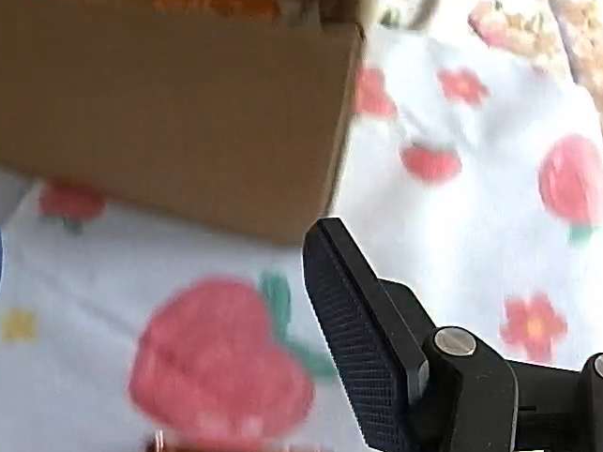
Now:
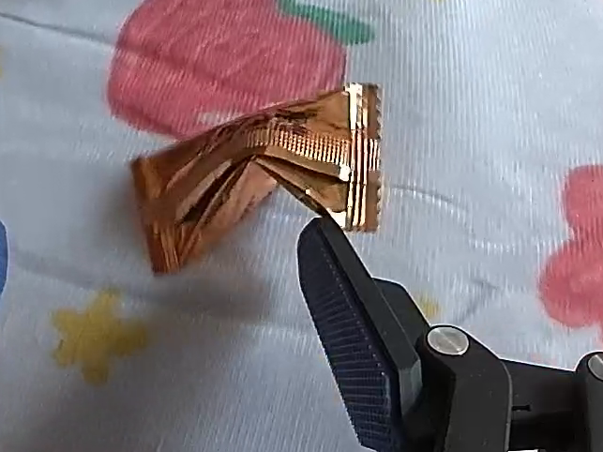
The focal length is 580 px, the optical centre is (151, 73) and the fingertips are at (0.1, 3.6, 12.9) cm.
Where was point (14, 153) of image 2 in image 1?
[44, 414]
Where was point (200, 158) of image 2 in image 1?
out of view
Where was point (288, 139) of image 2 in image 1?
out of view
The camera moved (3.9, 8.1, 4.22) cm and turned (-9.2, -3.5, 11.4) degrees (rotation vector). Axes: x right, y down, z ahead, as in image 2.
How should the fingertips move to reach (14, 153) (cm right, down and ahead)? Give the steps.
Match in image 1: (44, 414)
Lens distortion: too large to triangulate
Depth ≈ 17.6 cm
Right of the camera ≈ -4.3 cm
Down from the camera ≈ 2.5 cm
Offset = (right, down, depth) − fingertips = (-4.3, 2.5, 17.6) − (0.1, 3.6, 12.9) = (-4.4, -1.1, 4.7) cm
Between the fingers? no
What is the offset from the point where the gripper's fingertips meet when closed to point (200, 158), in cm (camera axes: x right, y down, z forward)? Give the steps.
Match in image 1: out of view, so can't triangulate
Depth ≈ 14.0 cm
Right of the camera = (x − centre x) × depth ÷ focal length = (200 − 151) × 14.0 ÷ 580 = 1.2 cm
Down from the camera = (y − centre y) × depth ÷ focal length = (158 − 73) × 14.0 ÷ 580 = 2.1 cm
Offset = (right, down, depth) − fingertips = (1.2, 2.1, 14.0) − (0.1, 3.6, 12.9) = (1.1, -1.5, 1.1) cm
Between the fingers? maybe
